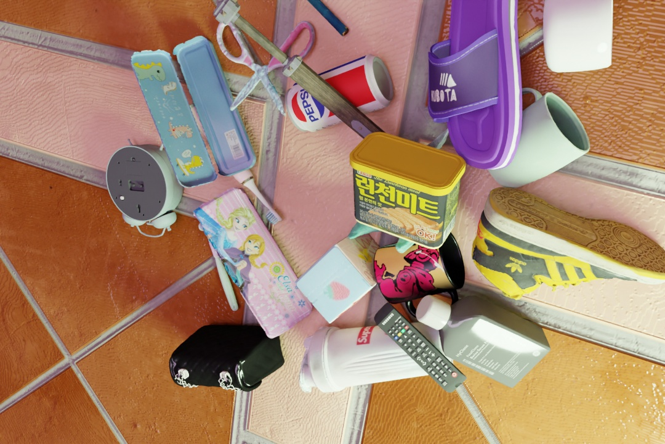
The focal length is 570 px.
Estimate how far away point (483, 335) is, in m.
0.716
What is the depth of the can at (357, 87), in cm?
75.1
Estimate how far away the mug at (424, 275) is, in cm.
76.7
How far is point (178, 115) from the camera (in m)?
0.806
